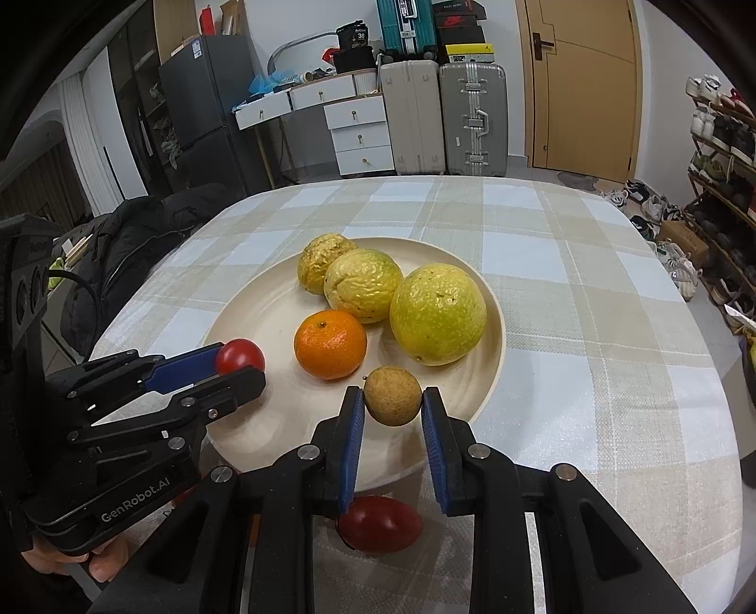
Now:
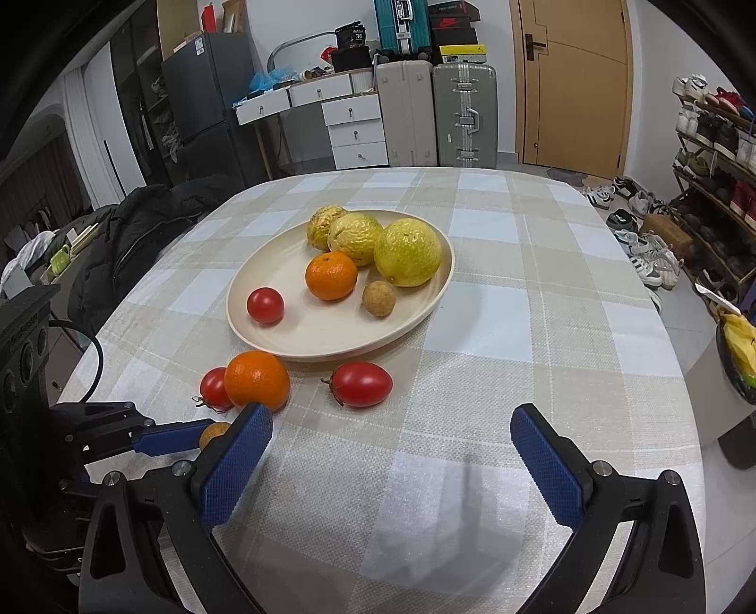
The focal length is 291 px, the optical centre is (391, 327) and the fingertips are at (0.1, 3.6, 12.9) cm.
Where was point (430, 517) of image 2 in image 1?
out of view
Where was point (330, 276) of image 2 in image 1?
[328, 353]
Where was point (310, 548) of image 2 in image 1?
out of view
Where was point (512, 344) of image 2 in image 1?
[575, 445]
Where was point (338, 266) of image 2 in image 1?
[338, 338]
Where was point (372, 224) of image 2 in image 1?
[386, 268]
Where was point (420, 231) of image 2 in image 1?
[460, 288]
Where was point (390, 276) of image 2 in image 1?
[414, 352]
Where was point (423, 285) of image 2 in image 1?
[460, 361]
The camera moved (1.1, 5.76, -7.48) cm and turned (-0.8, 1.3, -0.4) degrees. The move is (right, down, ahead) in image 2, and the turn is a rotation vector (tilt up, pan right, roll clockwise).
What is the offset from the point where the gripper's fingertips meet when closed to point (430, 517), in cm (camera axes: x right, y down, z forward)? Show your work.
Match in image 1: out of view, so can't triangulate
Depth by eye: about 14.2 cm
Right of the camera: about 2.3 cm
Down from the camera: about 11.1 cm
Offset = (right, down, depth) - fingertips = (2.3, 11.1, 14.2) - (0.1, 3.6, 12.9) = (2.2, 7.5, 1.3) cm
Would the fingertips close on that exact spot? no
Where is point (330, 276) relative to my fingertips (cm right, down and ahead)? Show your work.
Match in image 1: (328, 353)
Lens distortion: small
With the camera's turn undone = (328, 353) rotated by (0.8, -1.3, 0.4) degrees = (321, 349)
Disparity in y = 349 - 276 = 73 px
Pixels from centre = 349 - 327 = 22 px
Depth = (focal length * move down - pixels from centre * move ahead) / disparity = (291 * 5.76 - 22 * (-7.48)) / 73 = (1676.16 - (-164.56)) / 73 = 1840.72 / 73 = 25.2 cm
Right of the camera = (x - centre x) * depth / focal length = (330 - 391) * 25.2 / 291 = -5.3 cm
Down from the camera = (y - centre y) * depth / focal length = (276 - 327) * 25.2 / 291 = -4.4 cm
Offset = (right, down, depth) - fingertips = (-5.3, -4.4, 25.2) - (0.1, 3.6, 12.9) = (-5.4, -8.0, 12.3) cm
Would the fingertips close on that exact spot? no
